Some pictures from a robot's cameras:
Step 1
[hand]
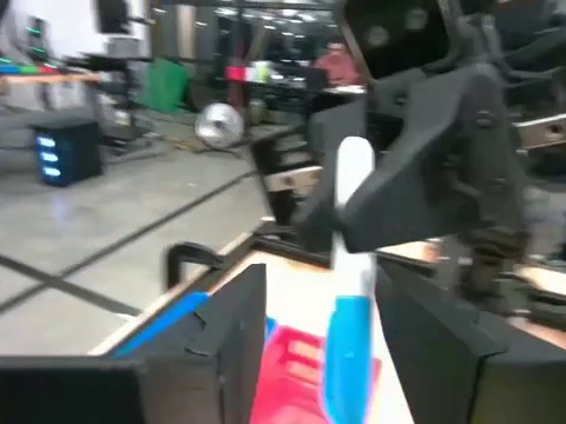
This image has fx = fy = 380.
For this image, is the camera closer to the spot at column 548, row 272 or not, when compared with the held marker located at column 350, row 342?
No.
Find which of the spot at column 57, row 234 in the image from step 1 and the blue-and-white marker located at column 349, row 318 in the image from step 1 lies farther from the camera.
The spot at column 57, row 234 in the image from step 1.
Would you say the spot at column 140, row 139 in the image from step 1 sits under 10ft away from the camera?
No.
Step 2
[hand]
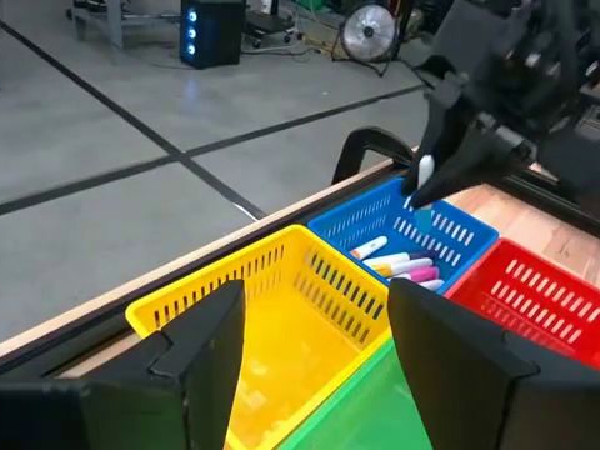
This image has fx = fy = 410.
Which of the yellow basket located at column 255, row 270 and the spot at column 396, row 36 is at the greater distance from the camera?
The spot at column 396, row 36.
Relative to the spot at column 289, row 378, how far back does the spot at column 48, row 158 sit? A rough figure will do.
About 5ft.
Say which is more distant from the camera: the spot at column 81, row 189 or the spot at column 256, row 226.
The spot at column 81, row 189.
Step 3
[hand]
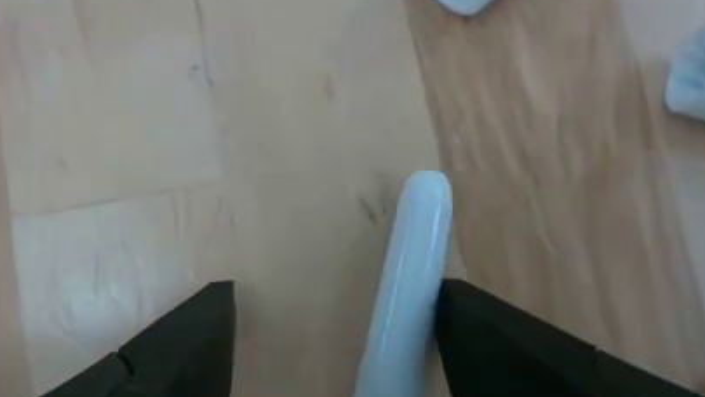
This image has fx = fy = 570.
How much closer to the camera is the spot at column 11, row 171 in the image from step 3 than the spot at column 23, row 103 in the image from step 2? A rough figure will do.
7ft.
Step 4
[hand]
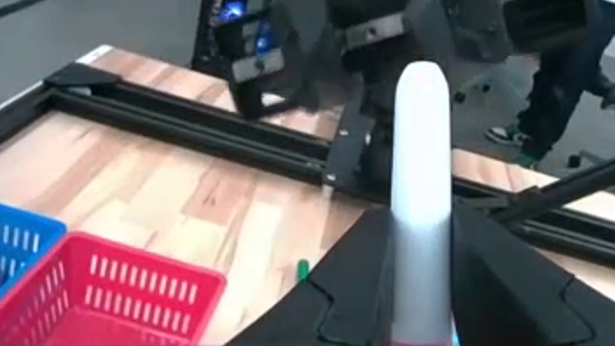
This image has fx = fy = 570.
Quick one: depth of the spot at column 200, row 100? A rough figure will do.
About 2ft.
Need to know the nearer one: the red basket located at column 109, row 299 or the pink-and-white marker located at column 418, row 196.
The pink-and-white marker.
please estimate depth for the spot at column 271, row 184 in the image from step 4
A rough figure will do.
About 2ft.
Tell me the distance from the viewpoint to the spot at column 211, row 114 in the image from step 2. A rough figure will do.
About 9ft.
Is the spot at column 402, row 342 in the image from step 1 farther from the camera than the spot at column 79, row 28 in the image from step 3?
No.
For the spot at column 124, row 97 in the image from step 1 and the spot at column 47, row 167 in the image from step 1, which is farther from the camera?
The spot at column 124, row 97 in the image from step 1.
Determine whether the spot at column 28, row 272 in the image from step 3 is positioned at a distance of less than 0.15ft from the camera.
No.
